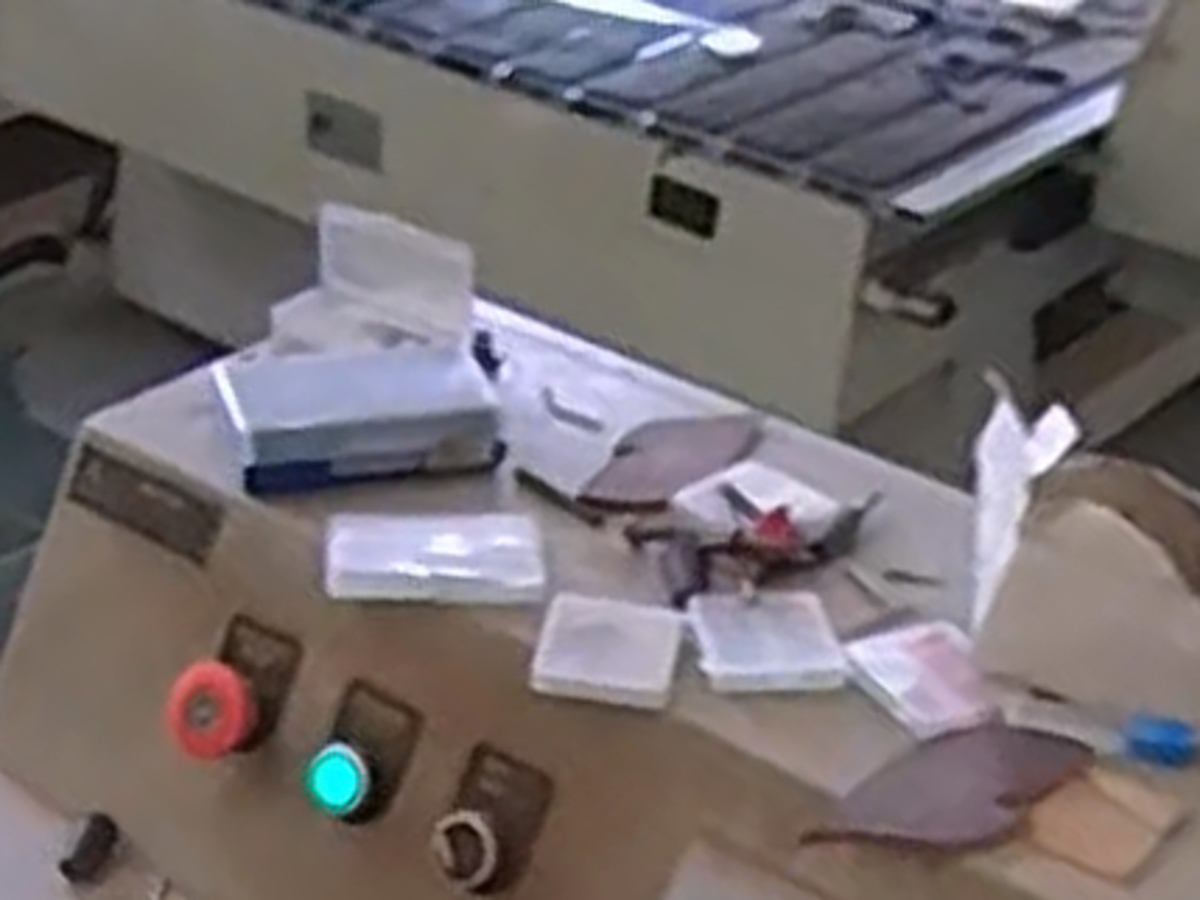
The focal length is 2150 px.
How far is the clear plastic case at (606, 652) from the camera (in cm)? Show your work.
Endpoints: (537, 639), (679, 663)
Physical span ≈ 5.5 cm
Apparent span = √((679 − 537)² + (663 − 639)²) = 144 px
Depth = focal length × physical span / apparent span = 2150 × 5.5 / 144 = 82.1 cm
